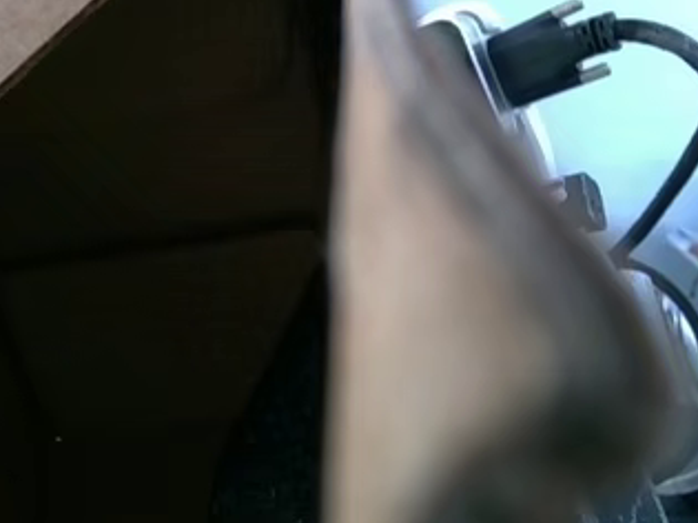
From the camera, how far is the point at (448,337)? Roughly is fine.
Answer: The camera depth at the point at (448,337) is 0.07 m.
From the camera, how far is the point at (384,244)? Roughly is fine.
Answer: The camera depth at the point at (384,244) is 0.08 m.
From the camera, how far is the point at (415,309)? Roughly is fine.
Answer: The camera depth at the point at (415,309) is 0.07 m.
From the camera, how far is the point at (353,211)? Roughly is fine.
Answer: The camera depth at the point at (353,211) is 0.08 m.
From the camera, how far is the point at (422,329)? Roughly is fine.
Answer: The camera depth at the point at (422,329) is 0.07 m.
